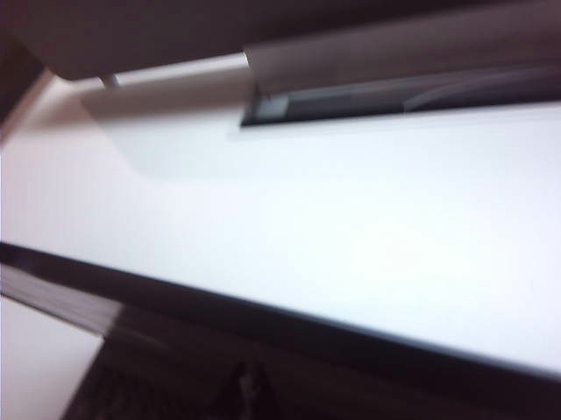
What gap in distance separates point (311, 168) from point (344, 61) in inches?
6.23

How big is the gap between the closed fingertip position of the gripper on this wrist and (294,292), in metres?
0.272

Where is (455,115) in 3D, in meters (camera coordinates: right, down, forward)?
(0.175, -0.097, 0.413)

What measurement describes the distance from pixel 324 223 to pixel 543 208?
0.185 m

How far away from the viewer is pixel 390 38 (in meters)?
0.462

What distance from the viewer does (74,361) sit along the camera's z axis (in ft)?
1.345

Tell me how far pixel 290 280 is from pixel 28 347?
1.026ft

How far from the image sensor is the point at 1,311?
19.53 inches

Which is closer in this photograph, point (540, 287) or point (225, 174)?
point (540, 287)

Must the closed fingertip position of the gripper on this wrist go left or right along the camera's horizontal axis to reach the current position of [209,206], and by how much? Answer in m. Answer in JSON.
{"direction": "left", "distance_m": 0.081}

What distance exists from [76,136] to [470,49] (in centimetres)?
60.8

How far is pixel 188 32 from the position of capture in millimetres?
538

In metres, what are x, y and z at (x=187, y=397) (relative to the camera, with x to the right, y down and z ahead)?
(-0.079, 0.152, 0.321)

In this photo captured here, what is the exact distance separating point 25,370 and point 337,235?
1.190 feet

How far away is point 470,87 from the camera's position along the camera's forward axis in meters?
0.426

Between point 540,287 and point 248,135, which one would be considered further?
point 248,135

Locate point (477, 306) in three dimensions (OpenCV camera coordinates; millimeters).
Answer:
(144, 74, 302)

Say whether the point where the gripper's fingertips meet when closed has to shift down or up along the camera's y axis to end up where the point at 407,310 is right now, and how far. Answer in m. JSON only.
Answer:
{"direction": "down", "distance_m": 0.044}

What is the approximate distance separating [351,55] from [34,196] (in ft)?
1.689

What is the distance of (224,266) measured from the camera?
0.410 metres

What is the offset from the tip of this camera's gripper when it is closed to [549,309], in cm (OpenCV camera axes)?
(19.6, 3.4, 18.8)

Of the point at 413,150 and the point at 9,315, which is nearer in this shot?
the point at 413,150

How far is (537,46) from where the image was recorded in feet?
1.379

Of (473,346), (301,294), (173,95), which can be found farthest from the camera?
(173,95)

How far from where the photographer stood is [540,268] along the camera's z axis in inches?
11.86

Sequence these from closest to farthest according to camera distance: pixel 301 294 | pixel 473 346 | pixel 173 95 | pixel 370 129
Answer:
pixel 473 346, pixel 301 294, pixel 370 129, pixel 173 95

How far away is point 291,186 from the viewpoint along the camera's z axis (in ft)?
1.438
